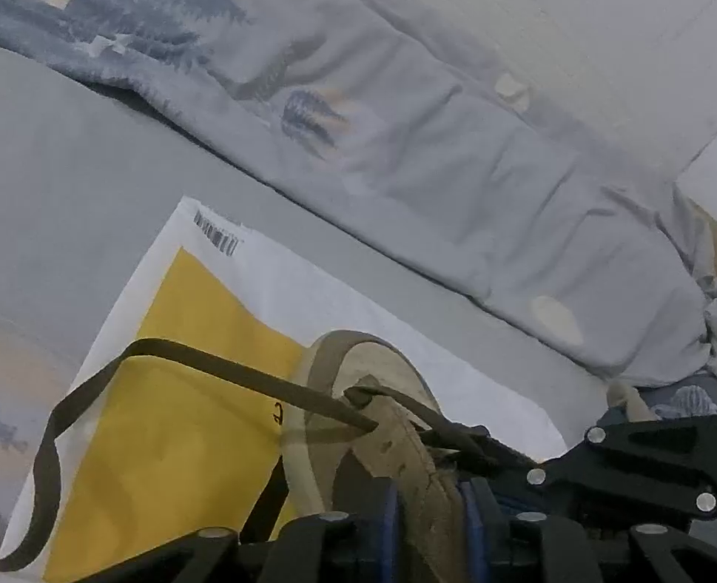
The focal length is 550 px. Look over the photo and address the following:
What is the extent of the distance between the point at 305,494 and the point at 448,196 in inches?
23.69

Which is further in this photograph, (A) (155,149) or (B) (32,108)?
(A) (155,149)

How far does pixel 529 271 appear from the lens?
32.10 inches

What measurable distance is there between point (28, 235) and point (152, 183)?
0.427ft

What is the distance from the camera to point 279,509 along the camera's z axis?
0.229m

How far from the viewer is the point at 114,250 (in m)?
0.289

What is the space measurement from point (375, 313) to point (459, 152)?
482mm

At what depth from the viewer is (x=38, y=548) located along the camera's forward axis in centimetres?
11.7

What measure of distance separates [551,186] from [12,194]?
80.9 centimetres

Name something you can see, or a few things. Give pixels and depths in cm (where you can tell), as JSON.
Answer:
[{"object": "rumpled blue-grey quilt", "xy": [174, 3], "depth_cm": 59.6}, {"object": "brown shoelace", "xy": [48, 454], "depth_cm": 13.3}, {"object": "tan shoe", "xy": [382, 371]}]

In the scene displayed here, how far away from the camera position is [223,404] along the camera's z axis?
23.9 cm

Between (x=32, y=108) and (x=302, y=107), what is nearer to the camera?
(x=32, y=108)

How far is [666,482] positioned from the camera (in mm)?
162

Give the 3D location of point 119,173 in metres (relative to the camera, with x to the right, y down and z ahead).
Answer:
(-0.165, -0.084, 0.349)

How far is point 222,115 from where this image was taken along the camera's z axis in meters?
0.529

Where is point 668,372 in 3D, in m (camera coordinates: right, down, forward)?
(0.543, 0.133, 0.857)

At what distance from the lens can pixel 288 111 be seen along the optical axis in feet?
2.115

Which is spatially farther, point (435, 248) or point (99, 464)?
point (435, 248)
